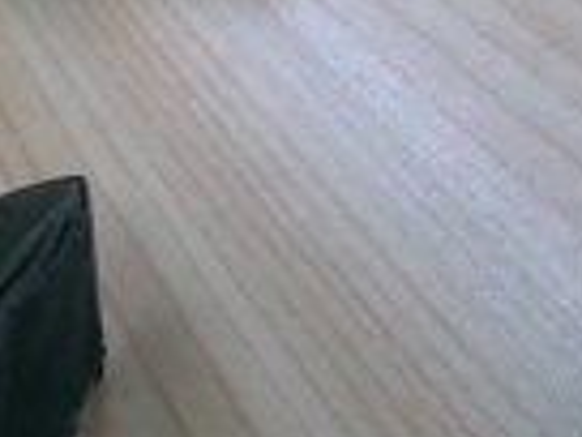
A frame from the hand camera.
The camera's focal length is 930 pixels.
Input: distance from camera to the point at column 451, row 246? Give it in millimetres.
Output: The depth is 110mm.
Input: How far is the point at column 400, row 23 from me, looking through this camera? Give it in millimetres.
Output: It's about 123mm away.
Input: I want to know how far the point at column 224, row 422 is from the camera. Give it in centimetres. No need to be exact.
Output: About 10cm from the camera.
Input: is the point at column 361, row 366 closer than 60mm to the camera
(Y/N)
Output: N
